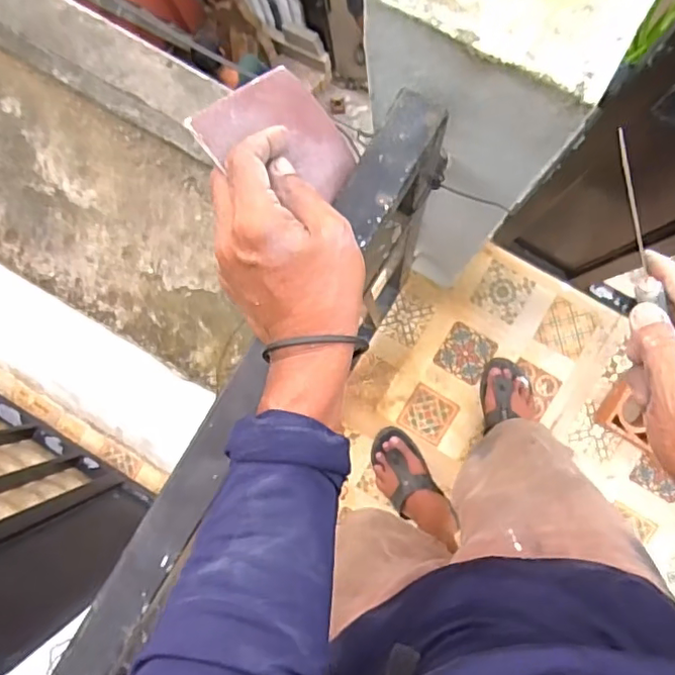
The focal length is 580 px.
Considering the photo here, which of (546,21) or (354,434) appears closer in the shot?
(546,21)

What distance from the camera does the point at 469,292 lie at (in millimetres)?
1313

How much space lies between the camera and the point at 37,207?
87.38 inches

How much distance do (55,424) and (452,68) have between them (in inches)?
50.68

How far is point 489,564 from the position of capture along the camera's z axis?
0.51m

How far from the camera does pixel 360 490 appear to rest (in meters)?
1.30

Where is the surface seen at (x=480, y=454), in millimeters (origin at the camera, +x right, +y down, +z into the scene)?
(220, 179, 894)

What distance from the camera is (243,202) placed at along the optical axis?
32.5 cm

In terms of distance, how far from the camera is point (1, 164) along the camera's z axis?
2.23m

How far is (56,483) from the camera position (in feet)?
3.87

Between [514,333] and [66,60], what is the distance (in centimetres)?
203.6

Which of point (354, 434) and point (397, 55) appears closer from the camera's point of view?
point (397, 55)

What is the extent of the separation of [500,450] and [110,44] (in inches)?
87.68

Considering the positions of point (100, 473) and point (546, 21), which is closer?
point (546, 21)

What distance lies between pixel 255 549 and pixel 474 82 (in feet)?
1.12

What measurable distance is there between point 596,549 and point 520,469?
205 millimetres

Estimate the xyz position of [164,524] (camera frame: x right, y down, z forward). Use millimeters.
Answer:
(-118, 128, 396)

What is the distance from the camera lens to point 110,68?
2.24 m

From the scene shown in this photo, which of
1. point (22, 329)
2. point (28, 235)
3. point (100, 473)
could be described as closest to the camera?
point (100, 473)

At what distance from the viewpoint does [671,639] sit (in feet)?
1.42

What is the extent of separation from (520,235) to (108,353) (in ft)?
4.58

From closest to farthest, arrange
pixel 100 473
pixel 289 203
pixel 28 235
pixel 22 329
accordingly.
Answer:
pixel 289 203 → pixel 100 473 → pixel 22 329 → pixel 28 235

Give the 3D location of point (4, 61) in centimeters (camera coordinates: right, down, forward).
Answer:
(-127.8, -106.1, 223.0)
